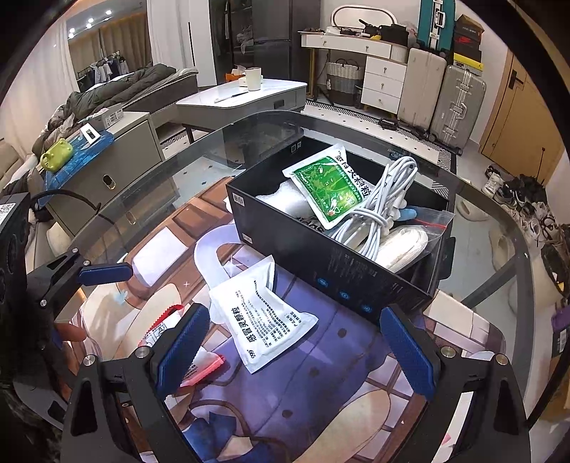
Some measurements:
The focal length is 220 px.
Operator: Quick one: depth of the spot at (x=181, y=177) in m? Format: JSON
Robot: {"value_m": 0.356}
Operator: Depth estimate for the box located at (x=342, y=260), please. [m] Format: JSON
Robot: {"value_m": 0.149}
Operator: Find the depth of the spot at (x=464, y=128). [m] Format: JSON
Robot: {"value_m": 1.106}
Operator: How far into the scene is the green packet located at (x=330, y=185), counting from the camera in m? Format: JSON
Robot: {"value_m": 0.187}
Operator: From the camera, how far is the white sachet located at (x=264, y=317) in m? Format: JSON
Robot: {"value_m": 0.163}
Operator: Measure the box located at (x=342, y=260) to the white sachet located at (x=264, y=317), straight line. [m] Format: JSON
Robot: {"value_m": 0.074}
Operator: Am I right that the spot at (x=360, y=337) is closer to the camera than the spot at (x=273, y=406), or not? Format: JSON
Robot: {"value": false}
Operator: Depth-wise, which is further back, the spot at (x=272, y=302) or the spot at (x=413, y=101)? Format: JSON
Robot: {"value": "spot at (x=413, y=101)"}
